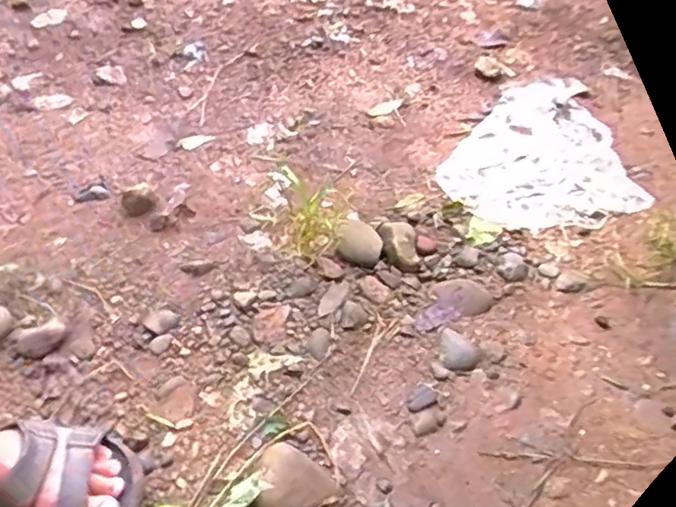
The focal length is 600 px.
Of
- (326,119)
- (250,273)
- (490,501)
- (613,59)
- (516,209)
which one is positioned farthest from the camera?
(613,59)

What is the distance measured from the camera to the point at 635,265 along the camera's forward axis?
3.088 ft

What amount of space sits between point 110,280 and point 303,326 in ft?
1.009

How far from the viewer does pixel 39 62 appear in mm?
1348

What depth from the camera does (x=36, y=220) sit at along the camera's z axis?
0.992 metres

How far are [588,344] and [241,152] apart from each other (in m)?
0.698

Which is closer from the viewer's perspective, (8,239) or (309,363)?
(309,363)

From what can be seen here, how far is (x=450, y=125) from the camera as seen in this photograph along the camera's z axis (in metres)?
1.192

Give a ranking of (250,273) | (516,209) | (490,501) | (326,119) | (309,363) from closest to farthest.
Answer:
1. (490,501)
2. (309,363)
3. (250,273)
4. (516,209)
5. (326,119)

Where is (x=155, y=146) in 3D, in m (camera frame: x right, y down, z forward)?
(-0.352, -0.207, 1.154)

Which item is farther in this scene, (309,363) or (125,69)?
(125,69)

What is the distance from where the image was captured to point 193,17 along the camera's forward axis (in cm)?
145.0

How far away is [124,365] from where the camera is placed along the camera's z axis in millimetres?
798

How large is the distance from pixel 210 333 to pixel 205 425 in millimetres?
137

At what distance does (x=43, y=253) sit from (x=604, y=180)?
977 millimetres

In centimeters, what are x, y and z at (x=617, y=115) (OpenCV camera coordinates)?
(57.9, -28.6, 123.7)

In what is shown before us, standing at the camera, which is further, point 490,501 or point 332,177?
point 332,177

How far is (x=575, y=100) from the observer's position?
1.269 metres

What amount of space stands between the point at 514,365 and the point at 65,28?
51.08 inches

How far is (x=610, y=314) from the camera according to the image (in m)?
0.872

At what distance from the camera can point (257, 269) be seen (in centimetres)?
91.9

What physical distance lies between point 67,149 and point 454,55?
34.45 inches

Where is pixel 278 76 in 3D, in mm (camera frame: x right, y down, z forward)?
(-129, -382, 1290)
